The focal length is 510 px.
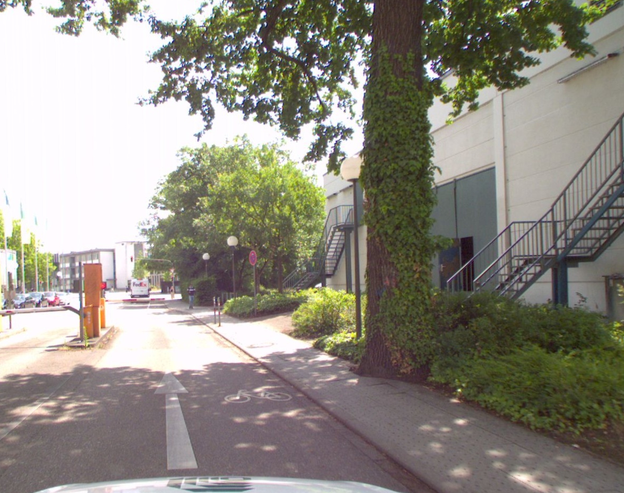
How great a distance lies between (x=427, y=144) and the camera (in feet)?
26.3

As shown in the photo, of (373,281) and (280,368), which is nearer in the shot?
(373,281)

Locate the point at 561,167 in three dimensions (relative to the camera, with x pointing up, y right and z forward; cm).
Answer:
(197, 630, 1555)

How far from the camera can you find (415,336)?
771cm

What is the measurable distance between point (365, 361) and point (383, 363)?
327 millimetres

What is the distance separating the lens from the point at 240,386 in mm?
7360

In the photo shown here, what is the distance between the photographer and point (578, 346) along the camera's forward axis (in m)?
7.31

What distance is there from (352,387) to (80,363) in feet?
17.6

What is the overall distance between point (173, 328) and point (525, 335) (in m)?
13.3

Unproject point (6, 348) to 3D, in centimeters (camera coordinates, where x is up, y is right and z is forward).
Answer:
(-253, -775, 1162)

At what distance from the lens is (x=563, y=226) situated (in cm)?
1547

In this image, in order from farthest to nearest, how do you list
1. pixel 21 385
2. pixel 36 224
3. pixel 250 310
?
pixel 36 224, pixel 250 310, pixel 21 385

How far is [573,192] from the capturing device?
15.1m

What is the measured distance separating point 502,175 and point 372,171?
10.9 metres

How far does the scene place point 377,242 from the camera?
7764 millimetres

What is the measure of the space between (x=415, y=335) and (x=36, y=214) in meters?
49.7

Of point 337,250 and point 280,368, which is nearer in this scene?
point 280,368

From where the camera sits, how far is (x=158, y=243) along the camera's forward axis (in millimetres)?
55821

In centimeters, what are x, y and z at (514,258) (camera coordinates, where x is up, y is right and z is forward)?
(-36, 492, 1457)

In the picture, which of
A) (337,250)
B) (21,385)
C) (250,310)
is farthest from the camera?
(337,250)

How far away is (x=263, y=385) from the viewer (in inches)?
296

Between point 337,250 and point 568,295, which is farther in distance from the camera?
point 337,250

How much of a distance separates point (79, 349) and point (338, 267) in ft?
67.6
